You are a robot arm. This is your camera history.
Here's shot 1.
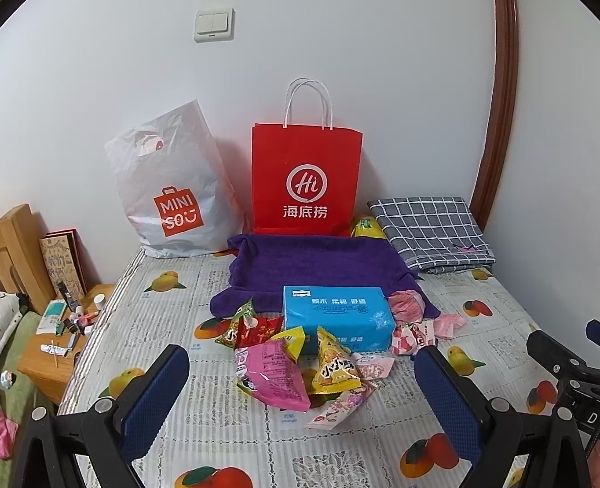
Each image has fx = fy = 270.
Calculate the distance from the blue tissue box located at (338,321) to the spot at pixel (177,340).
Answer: approx 23.9 centimeters
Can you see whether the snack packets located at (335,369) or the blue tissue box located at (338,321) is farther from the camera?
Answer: The farther one is the blue tissue box.
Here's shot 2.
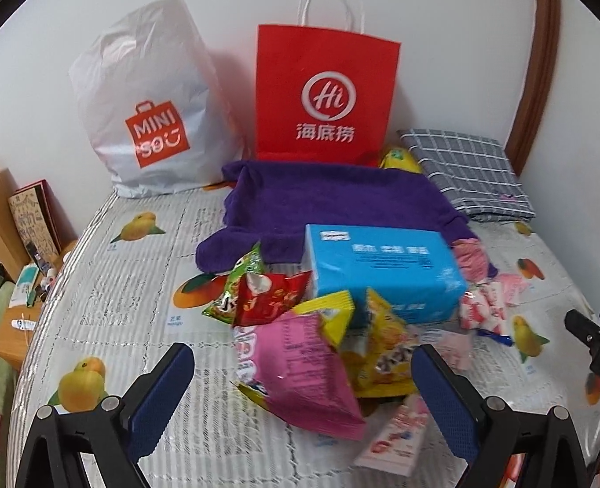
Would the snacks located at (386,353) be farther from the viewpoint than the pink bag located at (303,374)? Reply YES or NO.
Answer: YES.
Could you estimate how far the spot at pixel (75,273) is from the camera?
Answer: Maybe 26.4 centimeters.
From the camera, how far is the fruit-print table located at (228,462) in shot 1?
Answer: I'd estimate 20.8 centimeters.
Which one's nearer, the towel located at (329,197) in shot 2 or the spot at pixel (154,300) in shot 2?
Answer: The spot at pixel (154,300) in shot 2, I think.
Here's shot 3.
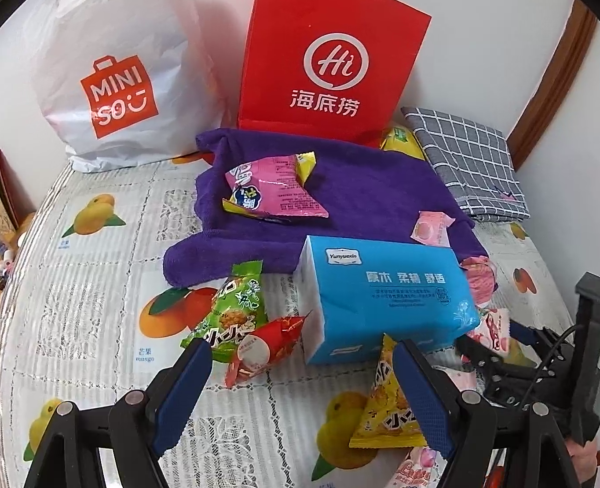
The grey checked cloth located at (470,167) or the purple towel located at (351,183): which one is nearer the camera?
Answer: Should be the purple towel.
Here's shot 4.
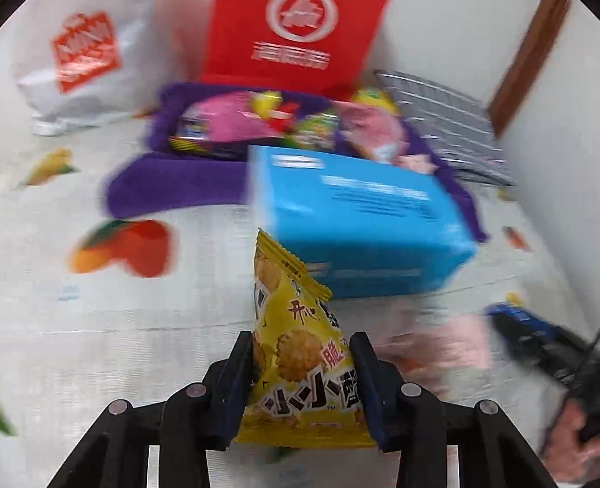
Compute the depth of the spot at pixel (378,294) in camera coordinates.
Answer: 18.2 centimeters.
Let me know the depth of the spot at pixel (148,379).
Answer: Depth: 11.3 centimeters.
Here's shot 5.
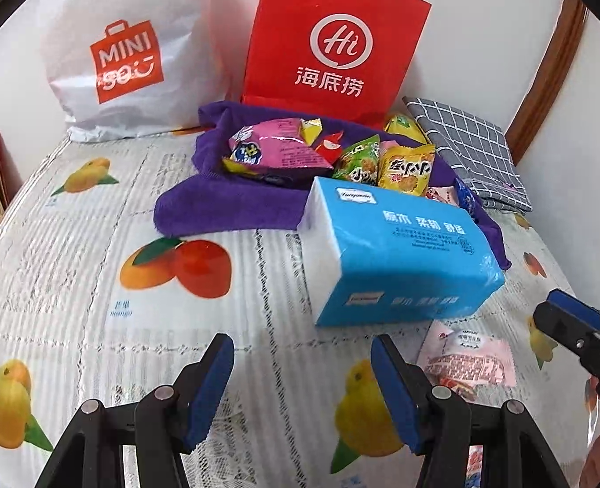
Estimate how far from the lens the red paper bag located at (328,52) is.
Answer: Approximately 29.3 centimeters.
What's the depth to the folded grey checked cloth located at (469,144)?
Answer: I'd say 45.1 centimeters.
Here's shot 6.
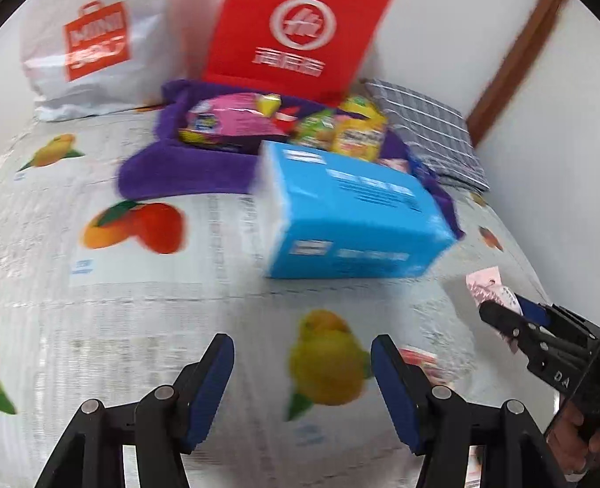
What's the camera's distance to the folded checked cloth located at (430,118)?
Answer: The camera is 50.7 centimeters from the folded checked cloth located at (430,118).
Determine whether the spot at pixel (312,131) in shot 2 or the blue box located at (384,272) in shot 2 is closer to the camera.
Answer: The blue box located at (384,272) in shot 2, by the look of it.
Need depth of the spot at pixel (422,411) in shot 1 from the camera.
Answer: 26.9 centimeters from the camera.
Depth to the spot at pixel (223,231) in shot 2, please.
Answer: The depth is 27.7 centimeters.
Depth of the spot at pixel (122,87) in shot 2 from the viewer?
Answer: About 27.1 centimeters.
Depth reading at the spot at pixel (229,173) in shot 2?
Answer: That's 41.6 centimeters.
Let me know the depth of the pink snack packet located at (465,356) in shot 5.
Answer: I'd say 14.8 centimeters.
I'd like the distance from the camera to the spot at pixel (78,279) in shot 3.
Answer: Estimated at 19.6 centimeters.
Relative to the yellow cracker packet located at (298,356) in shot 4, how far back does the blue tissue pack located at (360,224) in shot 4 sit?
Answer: 6.1 centimeters, approximately.
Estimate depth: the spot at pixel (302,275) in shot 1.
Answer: That's 51.9 centimeters.
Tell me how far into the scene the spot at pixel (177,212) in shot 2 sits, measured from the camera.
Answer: The camera is 37.0 centimeters from the spot at pixel (177,212) in shot 2.
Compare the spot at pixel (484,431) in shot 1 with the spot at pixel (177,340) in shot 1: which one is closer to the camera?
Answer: The spot at pixel (484,431) in shot 1, it seems.
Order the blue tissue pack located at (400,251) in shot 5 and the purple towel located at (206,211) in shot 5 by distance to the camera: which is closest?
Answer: The blue tissue pack, it seems.
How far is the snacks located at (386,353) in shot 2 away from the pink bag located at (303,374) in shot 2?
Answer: 6.7 centimeters
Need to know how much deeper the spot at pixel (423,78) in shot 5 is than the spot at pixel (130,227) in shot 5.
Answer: 24.1 centimeters more distance.
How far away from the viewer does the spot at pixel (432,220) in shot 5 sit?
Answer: I'd say 18.2 centimeters.
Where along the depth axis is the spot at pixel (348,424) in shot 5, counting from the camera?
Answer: The depth is 12.6 centimeters.
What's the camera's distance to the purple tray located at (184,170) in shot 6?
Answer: 19.1 centimeters.
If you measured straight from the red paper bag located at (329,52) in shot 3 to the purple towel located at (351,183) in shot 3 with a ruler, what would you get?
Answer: Looks like 18.4 centimeters.
